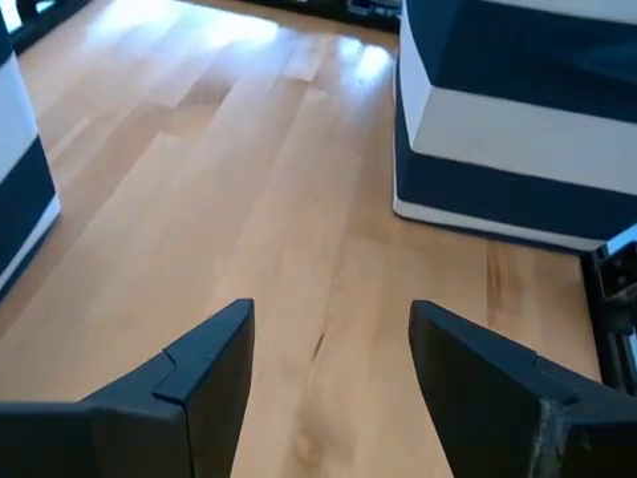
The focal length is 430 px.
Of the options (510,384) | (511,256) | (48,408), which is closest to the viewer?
(48,408)

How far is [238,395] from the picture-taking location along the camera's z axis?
8.7 cm

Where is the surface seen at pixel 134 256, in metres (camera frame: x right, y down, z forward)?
(-0.166, 0.016, 0.375)

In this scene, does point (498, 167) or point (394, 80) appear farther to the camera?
point (394, 80)

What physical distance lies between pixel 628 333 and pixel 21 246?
1.733 feet

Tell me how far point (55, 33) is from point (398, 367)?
2.056 feet

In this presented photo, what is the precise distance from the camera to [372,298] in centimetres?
38.4

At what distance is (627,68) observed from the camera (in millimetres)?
301

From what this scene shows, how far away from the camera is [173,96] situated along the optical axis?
52.5cm

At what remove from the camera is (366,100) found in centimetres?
56.1

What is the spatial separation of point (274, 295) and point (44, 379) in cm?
18.9

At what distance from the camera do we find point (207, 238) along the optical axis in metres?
0.398

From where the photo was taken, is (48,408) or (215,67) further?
(215,67)

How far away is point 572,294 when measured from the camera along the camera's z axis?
1.368 feet

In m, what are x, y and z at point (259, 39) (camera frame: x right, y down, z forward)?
(-0.087, -0.292, 0.622)

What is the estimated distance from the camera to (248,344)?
94 mm

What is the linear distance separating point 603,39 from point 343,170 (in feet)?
0.813

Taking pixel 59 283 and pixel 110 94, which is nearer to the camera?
pixel 59 283

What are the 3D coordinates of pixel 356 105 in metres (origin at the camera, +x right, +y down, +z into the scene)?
(0.046, -0.168, 0.550)

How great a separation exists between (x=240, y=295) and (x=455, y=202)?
0.732 feet

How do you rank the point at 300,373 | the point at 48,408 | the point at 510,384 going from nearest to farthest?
1. the point at 48,408
2. the point at 510,384
3. the point at 300,373

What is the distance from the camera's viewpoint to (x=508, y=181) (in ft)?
1.296

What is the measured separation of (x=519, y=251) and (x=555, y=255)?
0.036 metres
